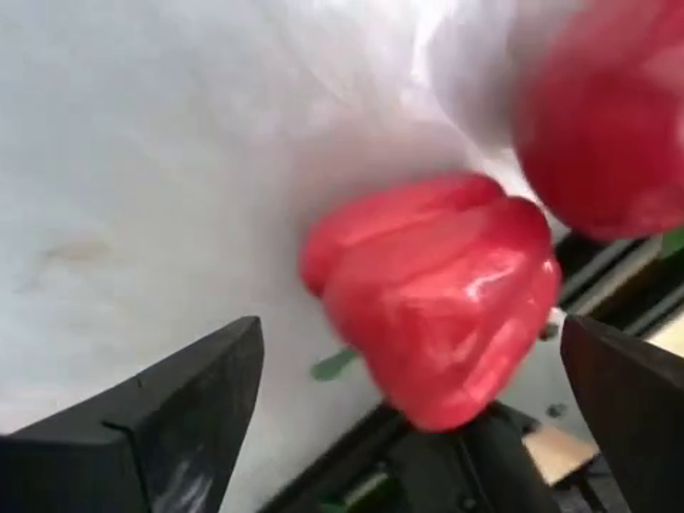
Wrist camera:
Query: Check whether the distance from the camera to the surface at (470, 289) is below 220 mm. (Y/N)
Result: Y
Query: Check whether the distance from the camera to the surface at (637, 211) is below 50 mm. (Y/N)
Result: N
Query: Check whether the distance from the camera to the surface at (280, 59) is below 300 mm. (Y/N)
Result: Y
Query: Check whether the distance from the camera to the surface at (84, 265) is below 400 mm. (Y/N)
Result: Y
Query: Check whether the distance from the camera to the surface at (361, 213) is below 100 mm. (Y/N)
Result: N
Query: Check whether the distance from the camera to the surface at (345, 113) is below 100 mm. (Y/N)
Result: N
